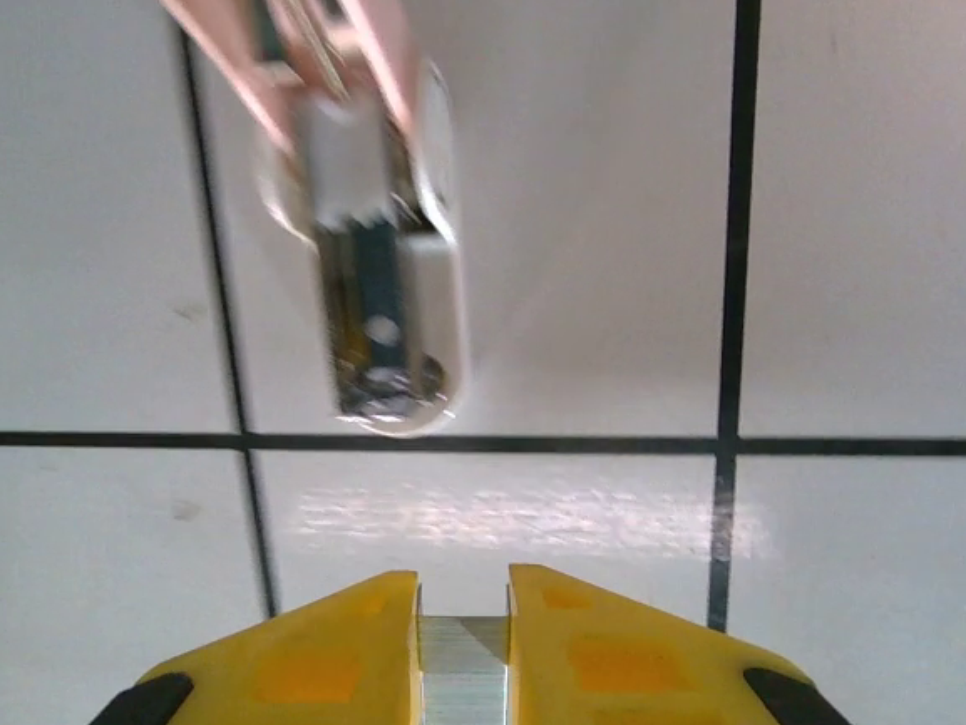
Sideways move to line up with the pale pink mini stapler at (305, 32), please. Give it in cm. 2.0 centimetres to the left.
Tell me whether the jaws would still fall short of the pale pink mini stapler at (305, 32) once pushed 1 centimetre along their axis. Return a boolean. True
